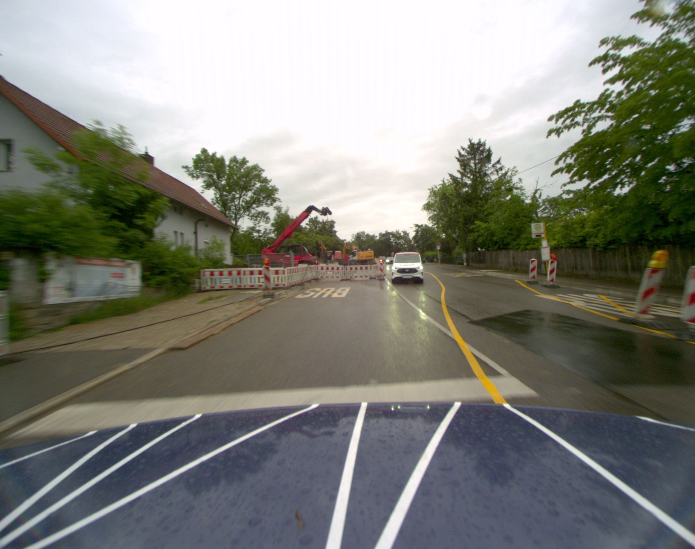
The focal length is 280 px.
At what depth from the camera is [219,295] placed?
13.1m

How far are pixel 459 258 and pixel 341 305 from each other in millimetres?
30261

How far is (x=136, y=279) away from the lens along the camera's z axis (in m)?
9.67

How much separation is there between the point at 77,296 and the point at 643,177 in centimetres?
1926

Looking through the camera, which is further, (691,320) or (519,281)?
(519,281)

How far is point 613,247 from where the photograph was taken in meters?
12.1

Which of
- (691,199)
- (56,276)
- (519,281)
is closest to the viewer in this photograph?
(56,276)

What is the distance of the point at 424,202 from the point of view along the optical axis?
4752 cm

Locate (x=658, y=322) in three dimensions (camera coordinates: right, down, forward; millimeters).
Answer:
(7752, 1202, 6420)

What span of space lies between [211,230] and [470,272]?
20624 mm

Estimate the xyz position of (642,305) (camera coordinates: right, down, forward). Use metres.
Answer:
(6.16, 0.63, 5.37)

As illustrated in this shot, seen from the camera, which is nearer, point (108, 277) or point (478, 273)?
point (108, 277)

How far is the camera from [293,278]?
15352 mm

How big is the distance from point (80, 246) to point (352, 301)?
313 inches

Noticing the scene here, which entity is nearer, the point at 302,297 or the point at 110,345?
the point at 110,345

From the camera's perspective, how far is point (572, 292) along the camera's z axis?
1151 centimetres

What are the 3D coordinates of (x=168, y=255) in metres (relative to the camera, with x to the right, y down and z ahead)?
(-7.62, -0.83, 12.37)

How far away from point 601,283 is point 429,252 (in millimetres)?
42241

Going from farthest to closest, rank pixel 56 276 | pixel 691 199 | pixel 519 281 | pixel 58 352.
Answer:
pixel 519 281 > pixel 691 199 > pixel 56 276 > pixel 58 352

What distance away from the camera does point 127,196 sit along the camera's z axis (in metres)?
8.77

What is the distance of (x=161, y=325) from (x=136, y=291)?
310 centimetres

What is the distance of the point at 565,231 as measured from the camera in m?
14.4

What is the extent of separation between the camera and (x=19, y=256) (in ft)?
20.1
